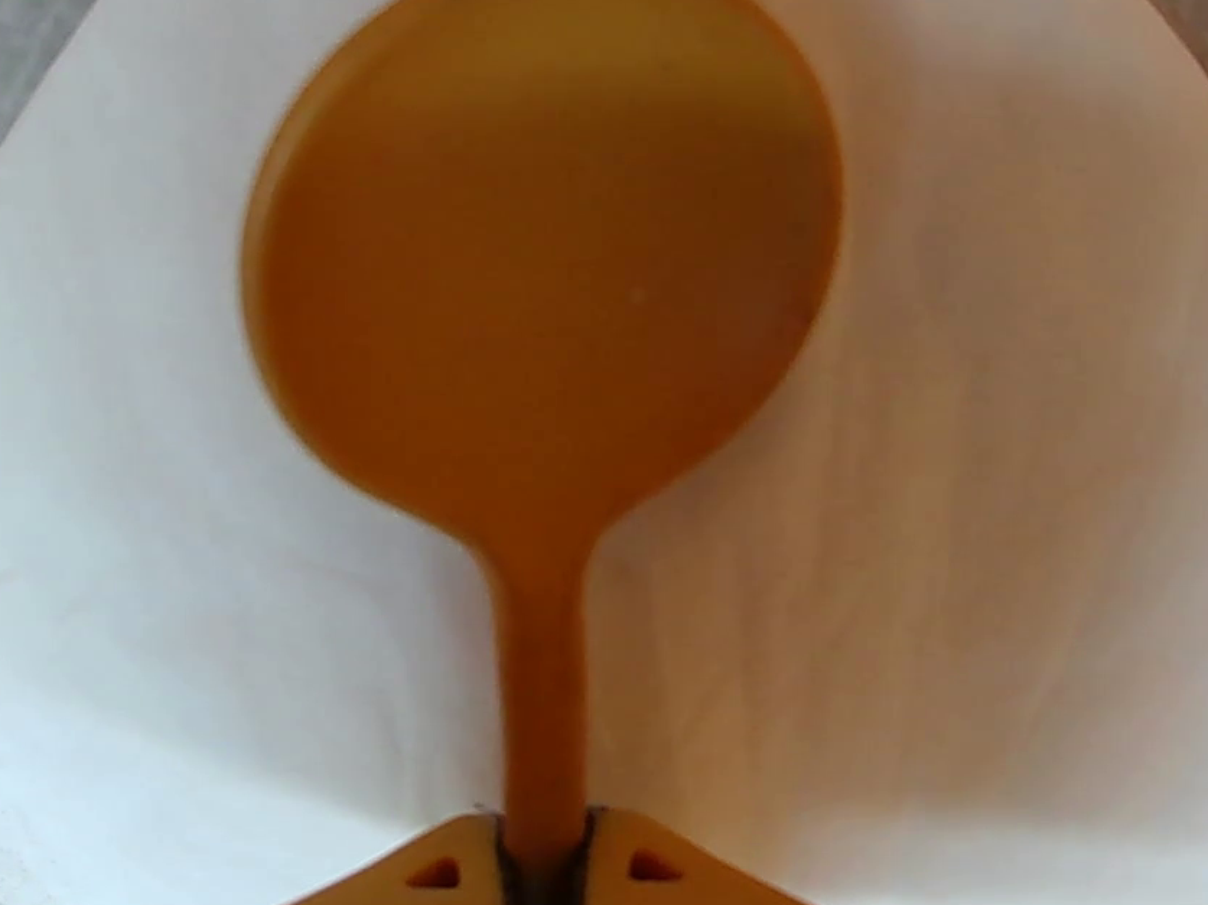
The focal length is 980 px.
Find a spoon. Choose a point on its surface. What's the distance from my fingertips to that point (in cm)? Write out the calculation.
Where the fingertips would meet: at (544, 826), depth ≈ 9.0 cm
Spoon: at (539, 253), depth ≈ 7.3 cm
Ahead = object depth - fingertip depth = 7.3 - 9.0 = -1.7 cm
Right of the fingertips ≈ -0.1 cm
Down from the fingertips ≈ -5.6 cm
Distance = √(ahead² + right² + down²) = √((-1.7)² + (-0.1)² + (-5.6)²) = 5.9 cm
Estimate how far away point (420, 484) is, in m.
0.077
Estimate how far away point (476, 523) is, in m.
0.078
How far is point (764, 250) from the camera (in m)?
0.074
